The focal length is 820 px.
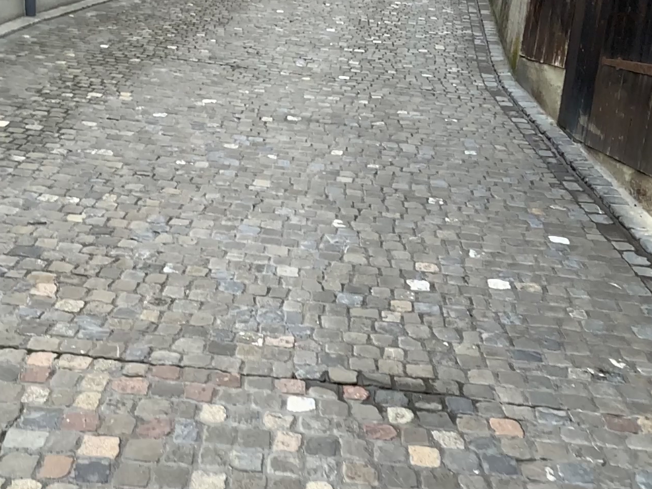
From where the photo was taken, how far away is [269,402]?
248 cm

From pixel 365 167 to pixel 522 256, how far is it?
3.99ft

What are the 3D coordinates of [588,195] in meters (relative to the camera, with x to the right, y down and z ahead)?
(1.46, -0.28, 4.76)

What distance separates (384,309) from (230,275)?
0.63 m

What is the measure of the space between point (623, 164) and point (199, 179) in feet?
7.68

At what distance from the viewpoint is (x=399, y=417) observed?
8.22 feet

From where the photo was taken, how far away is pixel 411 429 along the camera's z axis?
2455 millimetres

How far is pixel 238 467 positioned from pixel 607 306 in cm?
189

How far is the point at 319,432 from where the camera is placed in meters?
2.37

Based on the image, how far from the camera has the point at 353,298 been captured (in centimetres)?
323

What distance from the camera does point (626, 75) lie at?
4.76 m

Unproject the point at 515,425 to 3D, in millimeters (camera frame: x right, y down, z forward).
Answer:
(578, 556, 2546)

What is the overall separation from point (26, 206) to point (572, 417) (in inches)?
97.9

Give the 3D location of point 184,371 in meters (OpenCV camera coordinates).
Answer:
(-0.45, 0.41, 2.57)

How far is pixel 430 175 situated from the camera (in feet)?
15.5

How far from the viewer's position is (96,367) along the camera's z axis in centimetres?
252

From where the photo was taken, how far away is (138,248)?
3.41m
